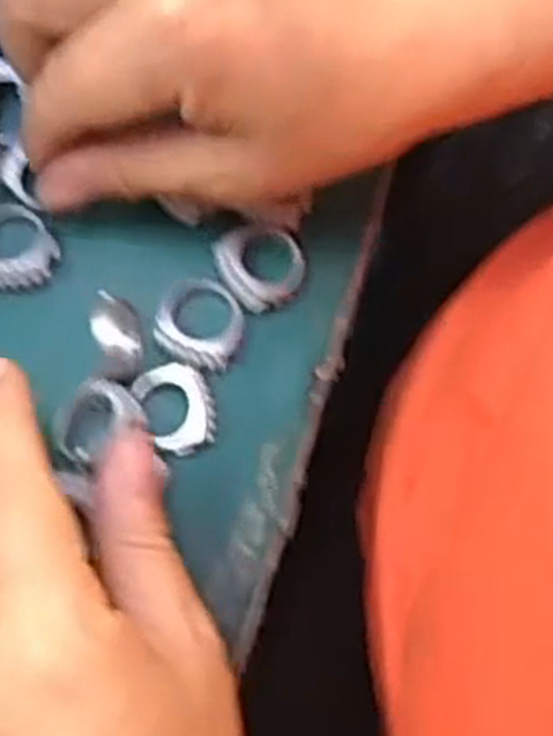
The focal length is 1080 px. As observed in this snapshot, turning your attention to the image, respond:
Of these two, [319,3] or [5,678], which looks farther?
[319,3]

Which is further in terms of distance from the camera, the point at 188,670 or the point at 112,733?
the point at 188,670

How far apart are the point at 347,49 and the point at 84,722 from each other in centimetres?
15.9

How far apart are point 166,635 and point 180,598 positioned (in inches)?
0.44

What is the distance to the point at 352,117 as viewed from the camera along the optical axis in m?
0.260

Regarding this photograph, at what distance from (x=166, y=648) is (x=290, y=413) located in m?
0.089

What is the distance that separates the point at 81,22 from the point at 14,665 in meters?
0.151

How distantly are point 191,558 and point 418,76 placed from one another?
13.9 cm

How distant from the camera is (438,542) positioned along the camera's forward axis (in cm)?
28.7

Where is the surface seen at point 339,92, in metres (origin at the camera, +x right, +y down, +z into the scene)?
(0.014, -0.065, 0.256)

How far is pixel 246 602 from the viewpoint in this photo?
0.977 feet

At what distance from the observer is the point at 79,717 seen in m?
0.215

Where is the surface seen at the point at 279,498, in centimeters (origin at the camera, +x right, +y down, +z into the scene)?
(0.1, 3.7, 30.6)

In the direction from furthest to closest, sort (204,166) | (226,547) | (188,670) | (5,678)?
(226,547) > (204,166) > (188,670) > (5,678)

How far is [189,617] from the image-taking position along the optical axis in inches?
9.94

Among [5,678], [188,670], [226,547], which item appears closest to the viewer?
[5,678]

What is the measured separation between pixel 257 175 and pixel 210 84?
0.102ft

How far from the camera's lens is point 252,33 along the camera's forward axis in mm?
244

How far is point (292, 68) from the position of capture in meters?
0.250

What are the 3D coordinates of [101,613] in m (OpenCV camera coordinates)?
(-0.037, 0.051, 0.224)

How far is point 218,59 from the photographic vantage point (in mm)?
243

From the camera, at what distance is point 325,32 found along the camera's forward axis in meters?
0.250
